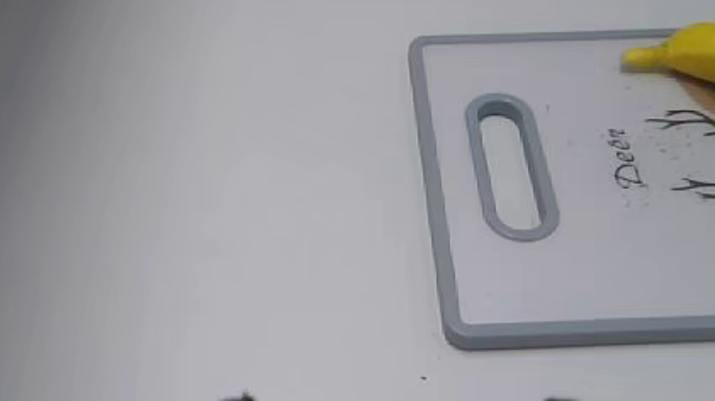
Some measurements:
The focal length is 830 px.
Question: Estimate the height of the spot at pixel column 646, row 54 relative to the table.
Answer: 0.7 in

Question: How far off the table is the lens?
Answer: 13.2 in

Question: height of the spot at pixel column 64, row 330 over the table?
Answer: 0.0 in

